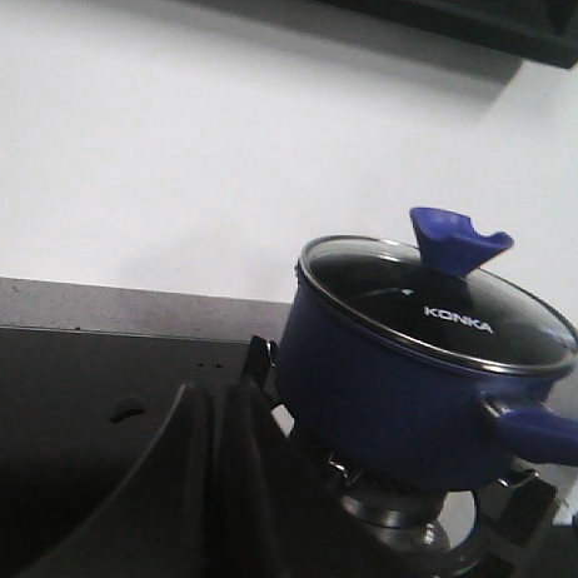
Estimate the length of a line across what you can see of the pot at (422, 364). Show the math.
Actual size ≈ 16.1 cm
Opposite edges: (436, 209), (452, 489)
Size in pixels = sqrt((452 - 436)^2 + (489 - 209)^2) = 280 px
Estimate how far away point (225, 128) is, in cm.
57.2
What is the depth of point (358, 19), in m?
0.56
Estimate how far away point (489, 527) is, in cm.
39.1
